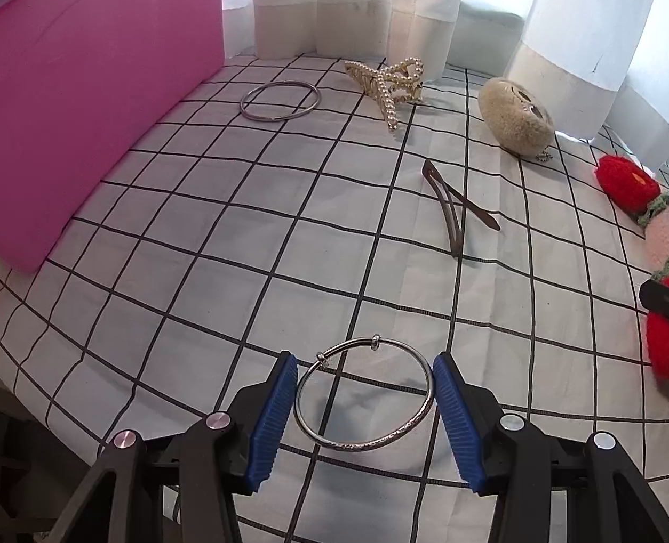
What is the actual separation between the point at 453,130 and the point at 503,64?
0.17 m

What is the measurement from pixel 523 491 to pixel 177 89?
352 mm

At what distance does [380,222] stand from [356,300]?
5.1 cm

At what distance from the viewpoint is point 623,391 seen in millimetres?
126

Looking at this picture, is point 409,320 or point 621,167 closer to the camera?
point 409,320

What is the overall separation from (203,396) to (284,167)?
0.489 feet

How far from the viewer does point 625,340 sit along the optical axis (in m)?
0.14

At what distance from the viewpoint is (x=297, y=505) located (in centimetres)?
10.9

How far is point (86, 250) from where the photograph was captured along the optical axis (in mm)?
179

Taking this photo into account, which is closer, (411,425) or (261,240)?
(411,425)

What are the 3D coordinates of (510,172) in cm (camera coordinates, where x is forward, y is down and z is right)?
(21.2, -7.4, 12.9)

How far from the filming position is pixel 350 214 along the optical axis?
0.617ft

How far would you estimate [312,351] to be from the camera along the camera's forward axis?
0.15m

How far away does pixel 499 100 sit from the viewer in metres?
0.20

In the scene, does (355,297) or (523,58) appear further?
(523,58)

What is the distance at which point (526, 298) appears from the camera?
0.518ft

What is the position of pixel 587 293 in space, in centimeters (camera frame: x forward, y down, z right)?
(16.0, 1.4, 15.6)
